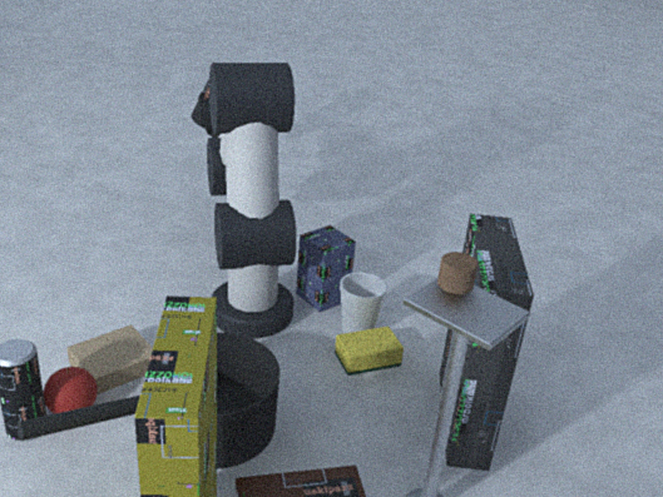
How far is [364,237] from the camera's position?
1.519 m

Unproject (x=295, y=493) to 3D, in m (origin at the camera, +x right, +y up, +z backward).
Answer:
(-0.045, -0.305, -0.918)

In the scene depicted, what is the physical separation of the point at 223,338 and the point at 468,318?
42.5 centimetres

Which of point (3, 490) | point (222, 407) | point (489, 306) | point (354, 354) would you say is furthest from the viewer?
point (354, 354)

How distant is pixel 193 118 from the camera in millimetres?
1567

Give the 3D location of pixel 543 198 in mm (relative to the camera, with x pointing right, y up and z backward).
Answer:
(502, 119, -1748)

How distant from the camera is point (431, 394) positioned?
3.654 feet

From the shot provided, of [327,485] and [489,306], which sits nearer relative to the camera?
[489,306]

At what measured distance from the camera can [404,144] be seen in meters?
1.977

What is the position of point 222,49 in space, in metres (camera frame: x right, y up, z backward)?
(-0.392, 0.717, -2.636)

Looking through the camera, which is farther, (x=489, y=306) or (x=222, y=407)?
(x=222, y=407)

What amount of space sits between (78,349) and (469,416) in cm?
57.5

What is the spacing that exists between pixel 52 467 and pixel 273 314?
40.8 centimetres

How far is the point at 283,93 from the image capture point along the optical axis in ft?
3.558

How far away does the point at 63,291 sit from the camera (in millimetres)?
1272

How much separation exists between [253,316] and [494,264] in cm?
44.7

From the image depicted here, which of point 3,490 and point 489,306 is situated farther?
point 3,490

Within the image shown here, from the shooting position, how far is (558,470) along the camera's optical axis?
1.002 meters

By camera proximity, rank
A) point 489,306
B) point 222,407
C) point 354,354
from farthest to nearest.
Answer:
point 354,354
point 222,407
point 489,306

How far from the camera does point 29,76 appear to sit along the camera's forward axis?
2.222 metres

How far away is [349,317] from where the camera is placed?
1197mm

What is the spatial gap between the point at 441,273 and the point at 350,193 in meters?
0.920

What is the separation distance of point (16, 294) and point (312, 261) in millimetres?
508
